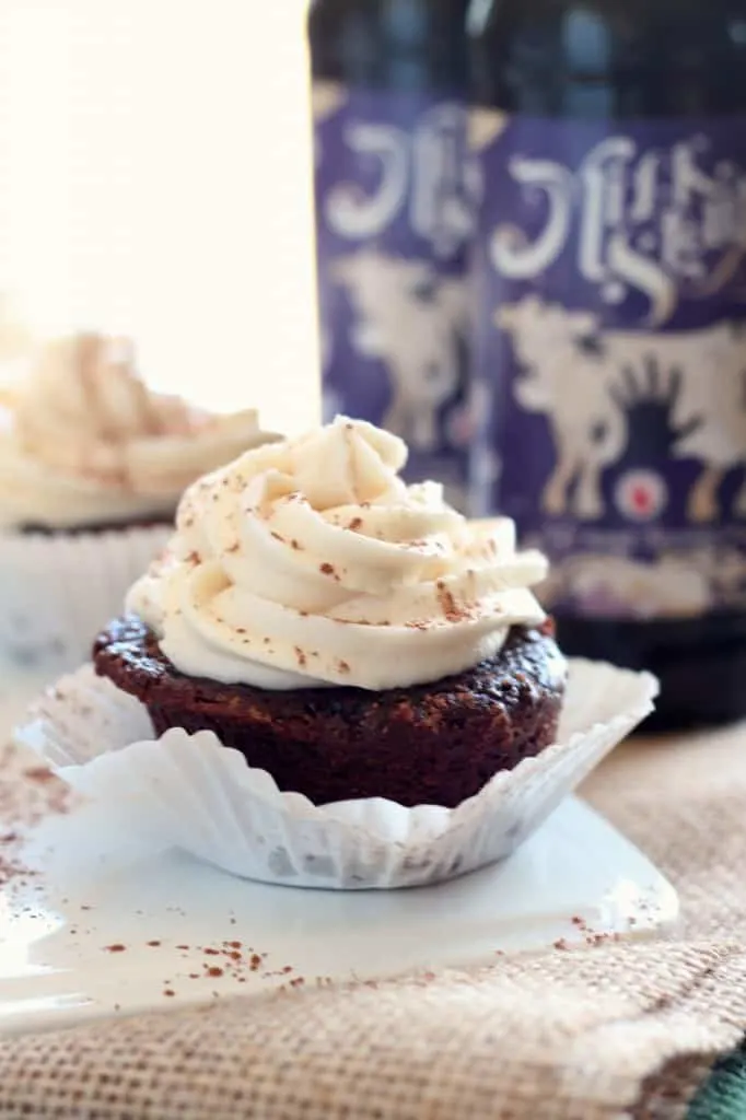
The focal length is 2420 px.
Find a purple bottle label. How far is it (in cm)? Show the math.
Position in the image: (394, 271)
Endpoints: (377, 93), (418, 479)
Apparent size = √((418 - 377)² + (479 - 93)²) = 388 px
Actual size ≈ 7.5 cm
Depth = focal length · actual size / apparent size = 2420 · 7.5 / 388 = 46.8 cm
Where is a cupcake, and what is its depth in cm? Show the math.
Position in the image: (341, 626)
Endpoints: (153, 566), (560, 697)
Apparent size = √((560 - 153)² + (697 - 566)²) = 428 px
Actual size ≈ 6.1 cm
Depth = focal length · actual size / apparent size = 2420 · 6.1 / 428 = 34.5 cm
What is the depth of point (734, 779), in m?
0.410
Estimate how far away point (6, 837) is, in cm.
35.6
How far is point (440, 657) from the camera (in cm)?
34.1
